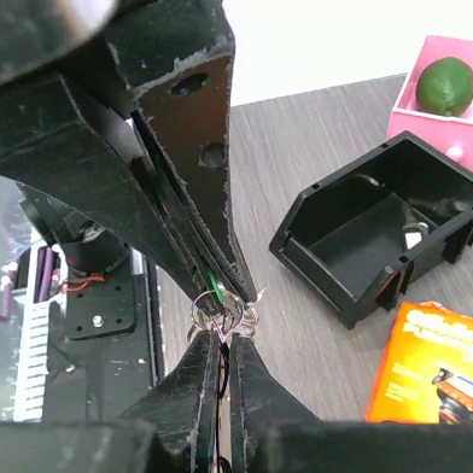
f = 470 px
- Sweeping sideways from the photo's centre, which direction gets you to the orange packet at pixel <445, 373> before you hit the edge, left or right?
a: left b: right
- b
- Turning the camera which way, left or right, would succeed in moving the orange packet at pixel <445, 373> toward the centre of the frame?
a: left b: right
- b
